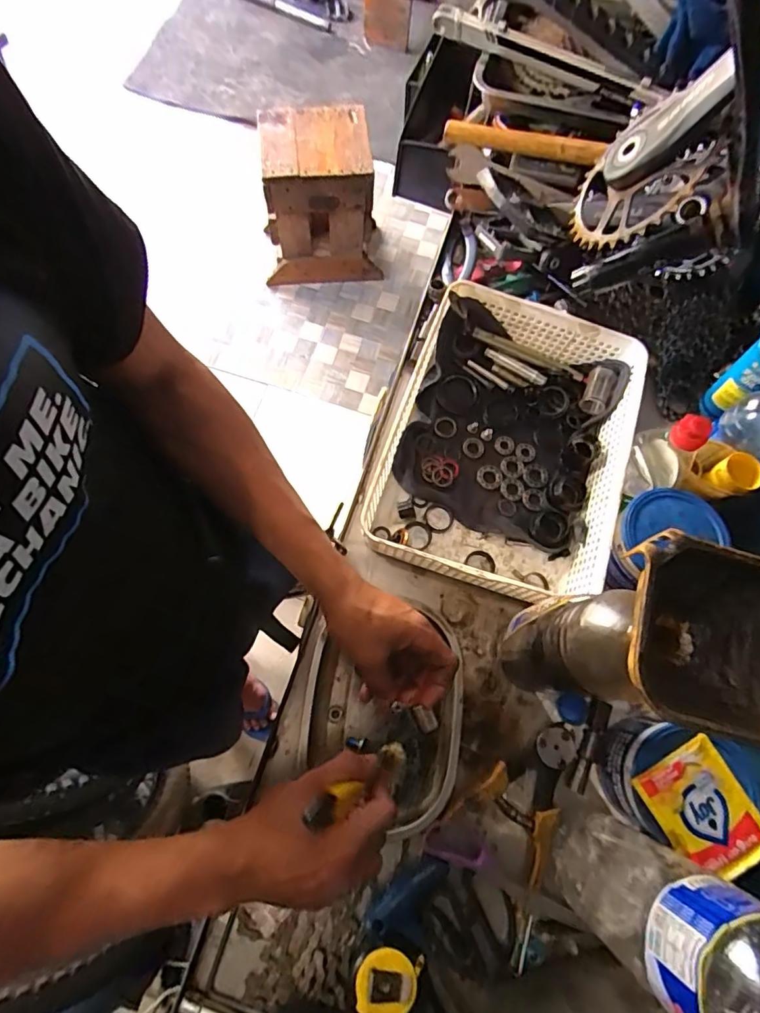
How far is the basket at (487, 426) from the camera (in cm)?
57.8
